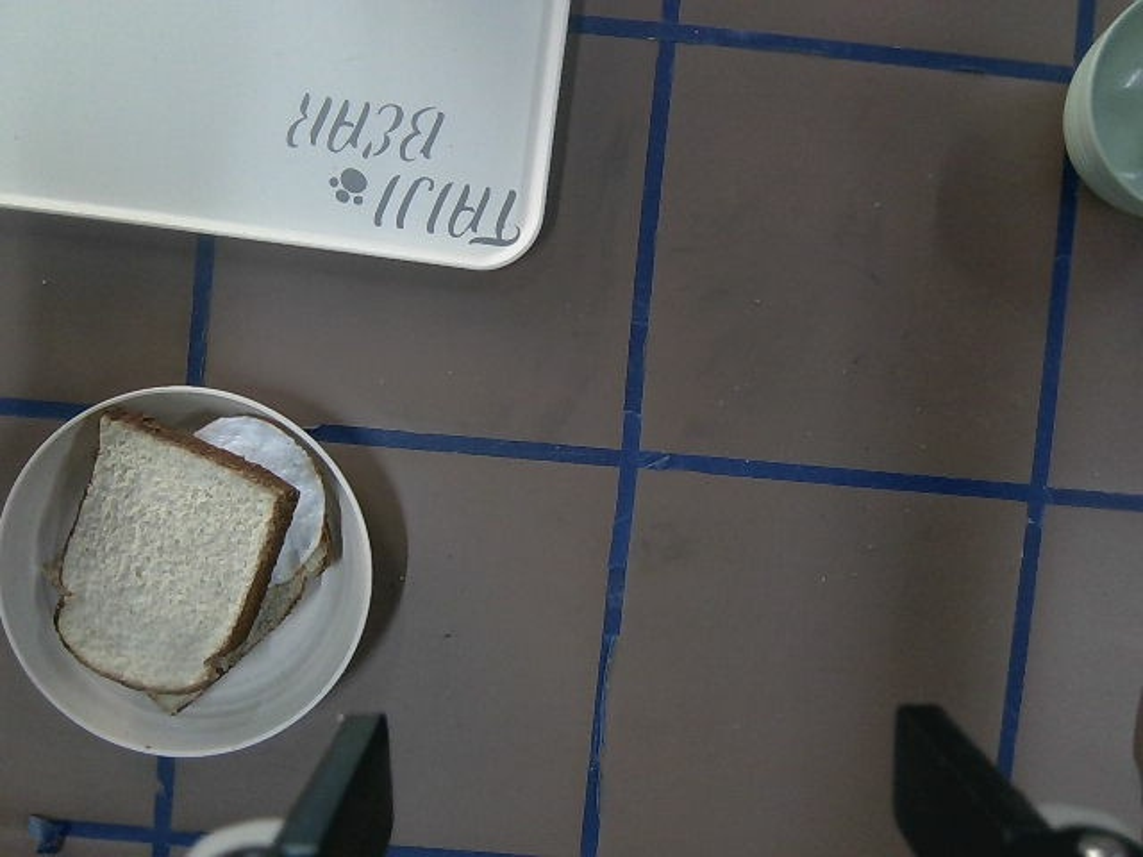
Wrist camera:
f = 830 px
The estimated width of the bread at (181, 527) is 0.11 metres.
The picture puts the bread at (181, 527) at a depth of 0.42 metres.
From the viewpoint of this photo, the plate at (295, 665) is 0.46 metres away.
